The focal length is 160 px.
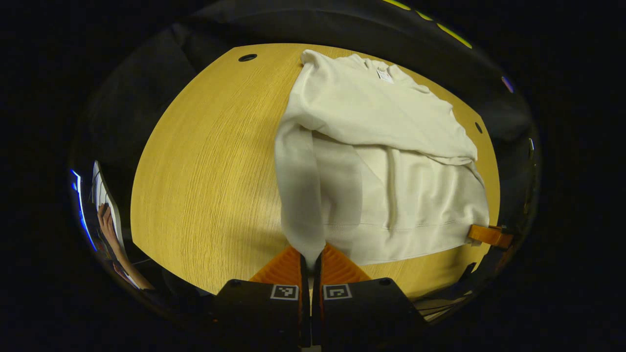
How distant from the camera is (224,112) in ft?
0.56

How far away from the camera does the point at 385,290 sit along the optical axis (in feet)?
0.18

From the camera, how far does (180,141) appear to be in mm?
151
